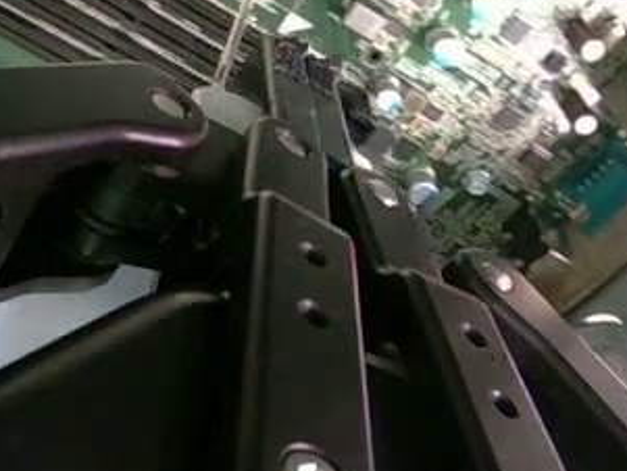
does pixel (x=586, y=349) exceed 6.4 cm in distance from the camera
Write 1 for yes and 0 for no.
1
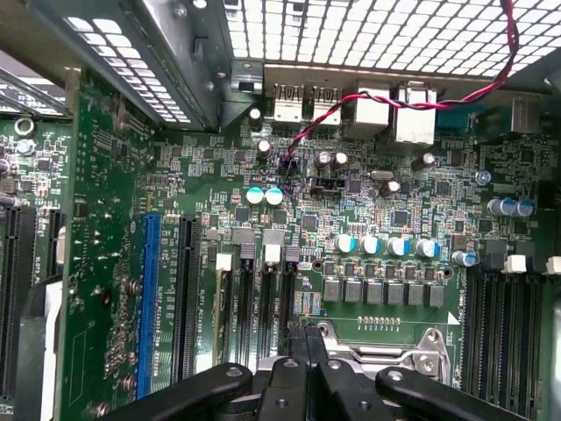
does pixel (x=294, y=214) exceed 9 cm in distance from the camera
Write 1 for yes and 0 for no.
1
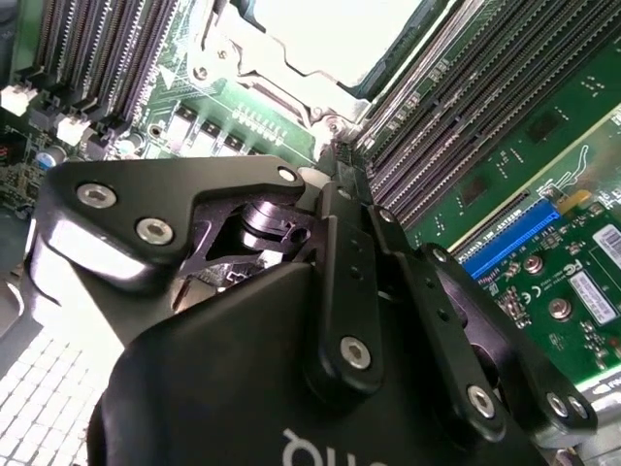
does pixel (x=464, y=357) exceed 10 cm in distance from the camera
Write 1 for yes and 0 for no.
0
